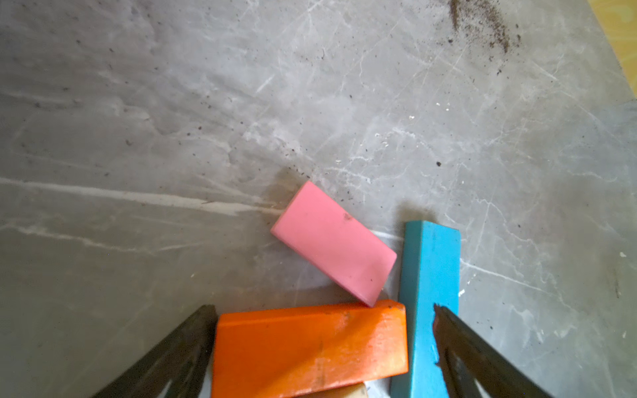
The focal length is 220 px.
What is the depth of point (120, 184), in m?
0.094
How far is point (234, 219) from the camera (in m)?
0.107
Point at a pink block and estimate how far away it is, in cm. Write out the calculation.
Pixel: (315, 227)
Endpoints: (319, 269), (357, 221)
Apparent span = √((357 − 319)² + (269 − 221)²) = 61 px
Actual span ≈ 2.8 cm
Depth = focal length × actual span / apparent span = 220 × 2.8 / 61 = 10.1 cm
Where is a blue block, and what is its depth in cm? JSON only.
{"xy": [430, 277], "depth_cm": 12.1}
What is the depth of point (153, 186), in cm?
9.8
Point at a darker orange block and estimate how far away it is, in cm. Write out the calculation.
Pixel: (293, 351)
Endpoints: (213, 359), (406, 342)
Apparent span = √((406 − 213)² + (359 − 342)²) = 194 px
Actual span ≈ 8.4 cm
Depth = focal length × actual span / apparent span = 220 × 8.4 / 194 = 9.5 cm
